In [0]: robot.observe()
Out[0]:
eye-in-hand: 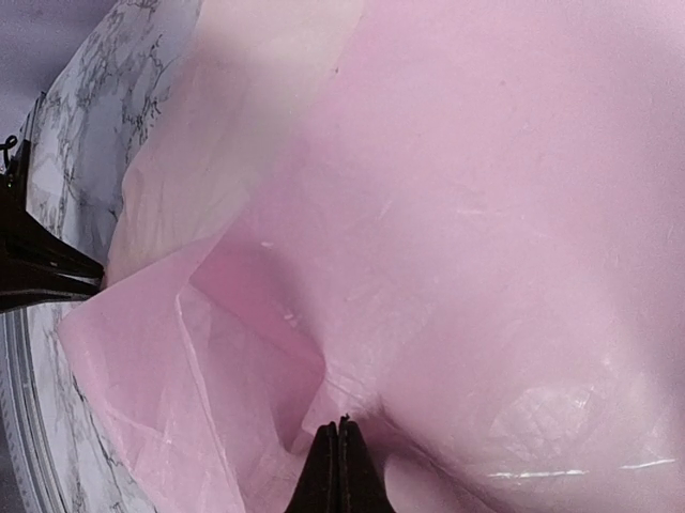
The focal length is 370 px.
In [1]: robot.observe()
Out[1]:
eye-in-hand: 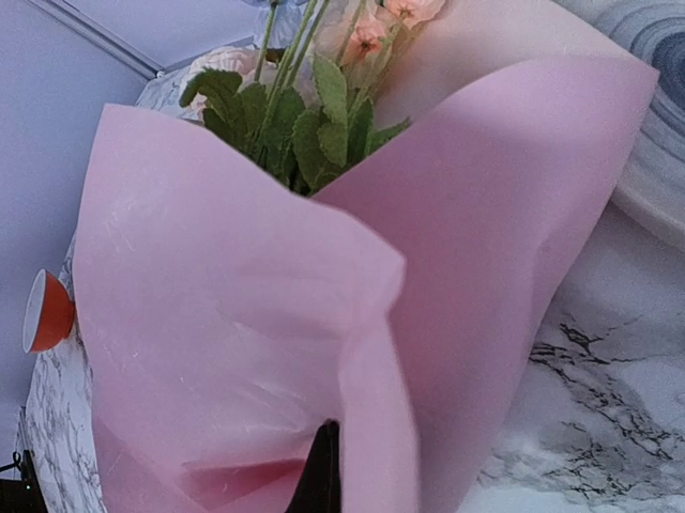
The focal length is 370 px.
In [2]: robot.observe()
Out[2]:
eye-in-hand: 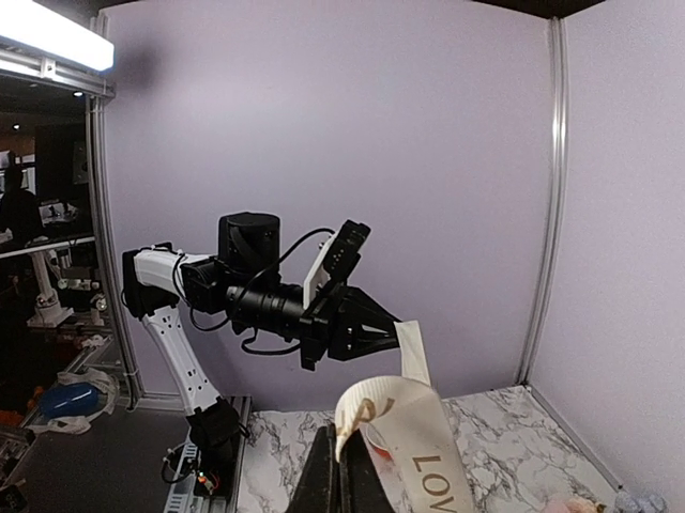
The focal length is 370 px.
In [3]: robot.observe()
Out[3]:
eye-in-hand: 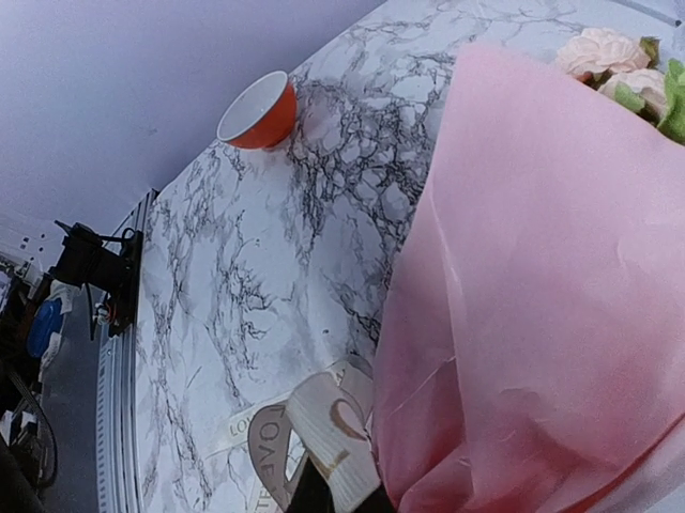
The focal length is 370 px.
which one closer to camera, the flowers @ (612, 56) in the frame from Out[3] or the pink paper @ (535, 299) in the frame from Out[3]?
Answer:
the pink paper
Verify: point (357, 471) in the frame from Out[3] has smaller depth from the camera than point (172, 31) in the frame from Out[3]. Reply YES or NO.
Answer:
YES
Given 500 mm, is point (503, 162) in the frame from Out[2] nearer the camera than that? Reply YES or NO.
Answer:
NO
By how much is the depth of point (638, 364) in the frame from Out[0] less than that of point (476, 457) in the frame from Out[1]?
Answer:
54 mm
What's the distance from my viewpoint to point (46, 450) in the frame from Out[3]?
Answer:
503 mm
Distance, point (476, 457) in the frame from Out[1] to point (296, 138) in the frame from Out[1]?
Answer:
167 mm
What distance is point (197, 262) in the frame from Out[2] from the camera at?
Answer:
439 mm
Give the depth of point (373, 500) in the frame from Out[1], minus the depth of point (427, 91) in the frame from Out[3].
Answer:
-274 mm
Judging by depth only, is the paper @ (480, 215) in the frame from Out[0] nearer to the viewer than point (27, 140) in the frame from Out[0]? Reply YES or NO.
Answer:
YES
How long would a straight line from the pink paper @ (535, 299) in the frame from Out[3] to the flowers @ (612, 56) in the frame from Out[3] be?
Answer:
189 mm
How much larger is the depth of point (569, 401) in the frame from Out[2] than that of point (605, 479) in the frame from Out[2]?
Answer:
205 mm
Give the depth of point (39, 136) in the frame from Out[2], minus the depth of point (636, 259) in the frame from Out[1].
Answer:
778 mm
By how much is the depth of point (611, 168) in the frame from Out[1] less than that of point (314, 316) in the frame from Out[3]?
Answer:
171 mm
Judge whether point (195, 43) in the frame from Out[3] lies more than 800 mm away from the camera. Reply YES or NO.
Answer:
NO
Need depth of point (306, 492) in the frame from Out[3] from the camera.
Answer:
62 mm
